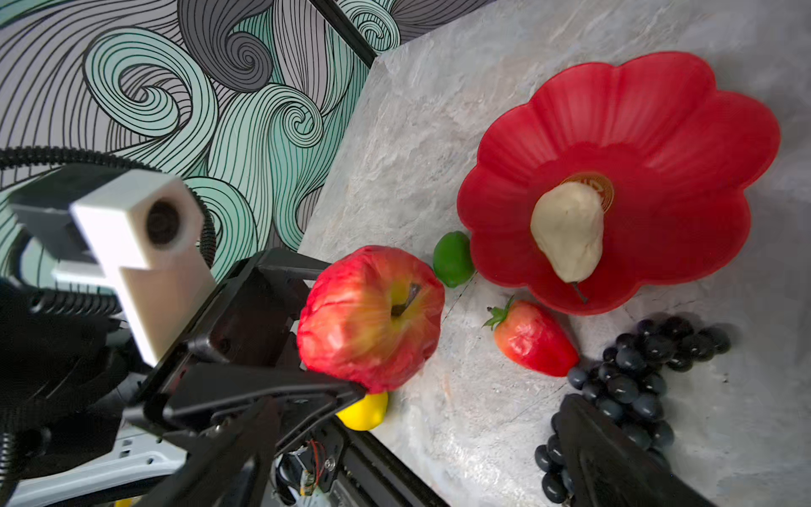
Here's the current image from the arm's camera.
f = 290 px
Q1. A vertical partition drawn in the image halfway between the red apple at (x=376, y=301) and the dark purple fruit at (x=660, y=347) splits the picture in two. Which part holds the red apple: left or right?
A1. left

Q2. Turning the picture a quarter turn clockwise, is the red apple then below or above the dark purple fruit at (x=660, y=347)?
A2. above

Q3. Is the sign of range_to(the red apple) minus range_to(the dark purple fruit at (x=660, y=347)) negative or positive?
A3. negative

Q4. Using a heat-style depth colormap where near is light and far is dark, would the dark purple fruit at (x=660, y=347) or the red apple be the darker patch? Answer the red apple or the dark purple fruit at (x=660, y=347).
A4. the dark purple fruit

